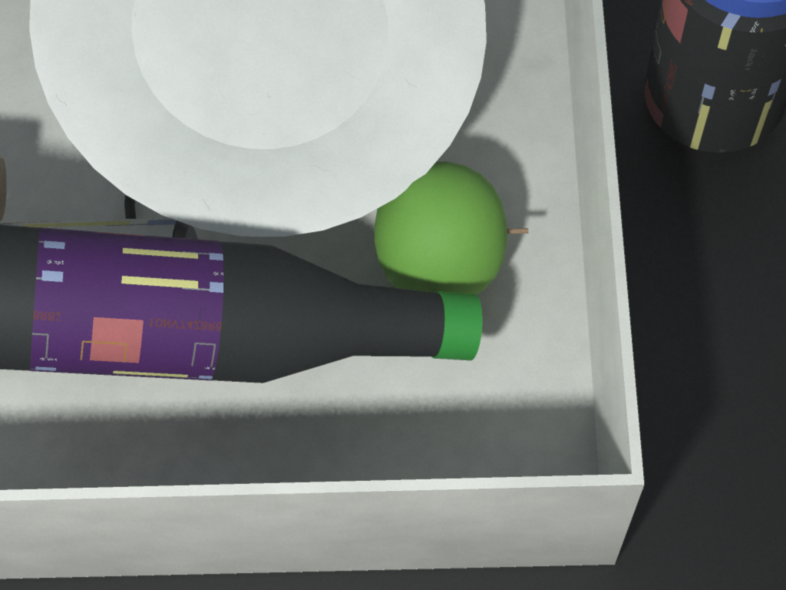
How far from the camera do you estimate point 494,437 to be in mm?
694

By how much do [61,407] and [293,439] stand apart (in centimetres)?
11.4

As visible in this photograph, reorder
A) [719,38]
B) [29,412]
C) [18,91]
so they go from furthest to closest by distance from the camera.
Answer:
1. [18,91]
2. [29,412]
3. [719,38]

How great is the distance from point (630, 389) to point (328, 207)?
6.86 inches

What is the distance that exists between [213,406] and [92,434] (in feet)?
0.192

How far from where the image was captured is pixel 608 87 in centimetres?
63.5

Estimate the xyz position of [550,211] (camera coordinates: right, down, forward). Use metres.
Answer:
(0.079, -0.042, 0.742)

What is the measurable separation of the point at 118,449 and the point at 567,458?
211mm

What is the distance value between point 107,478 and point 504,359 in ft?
0.641

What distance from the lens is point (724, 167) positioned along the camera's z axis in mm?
753

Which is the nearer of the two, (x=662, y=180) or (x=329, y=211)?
(x=329, y=211)

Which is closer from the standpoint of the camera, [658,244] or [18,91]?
[658,244]

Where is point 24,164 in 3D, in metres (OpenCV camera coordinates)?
(-0.190, -0.068, 0.767)

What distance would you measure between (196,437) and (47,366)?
0.110m

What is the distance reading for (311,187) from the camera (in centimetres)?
67.9

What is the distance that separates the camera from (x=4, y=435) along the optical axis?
705 mm

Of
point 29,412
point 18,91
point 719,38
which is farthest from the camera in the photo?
point 18,91

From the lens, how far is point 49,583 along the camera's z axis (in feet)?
2.227

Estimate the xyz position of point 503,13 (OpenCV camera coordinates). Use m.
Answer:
(0.059, -0.150, 0.793)

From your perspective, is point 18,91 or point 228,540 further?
point 18,91

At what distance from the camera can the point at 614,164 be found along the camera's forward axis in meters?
0.619

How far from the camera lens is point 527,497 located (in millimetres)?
574

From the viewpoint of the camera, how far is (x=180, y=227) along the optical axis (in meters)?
0.681
